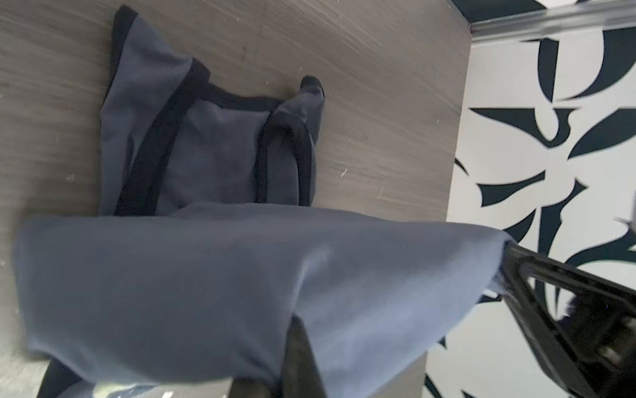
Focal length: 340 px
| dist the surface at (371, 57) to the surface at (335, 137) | 0.120 m |
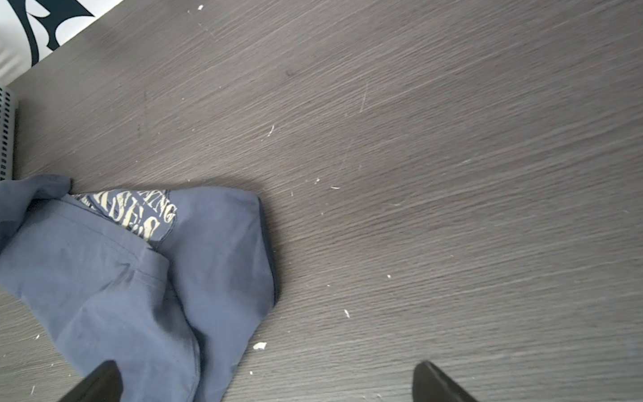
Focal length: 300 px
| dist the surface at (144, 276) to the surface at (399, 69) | 0.286 m |
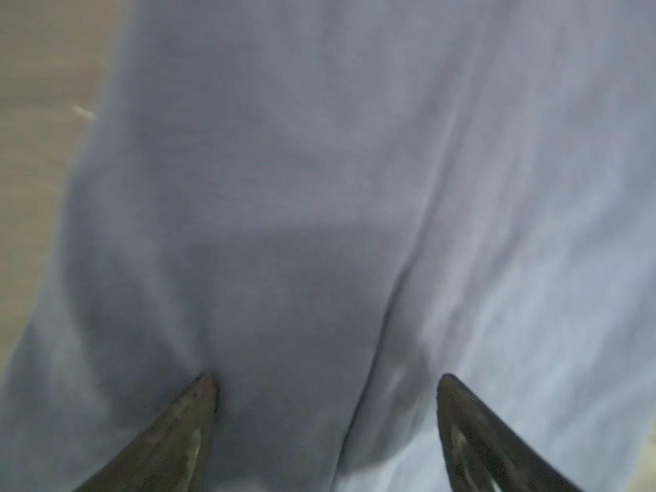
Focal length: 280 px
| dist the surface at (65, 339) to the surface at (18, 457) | 0.038 m |
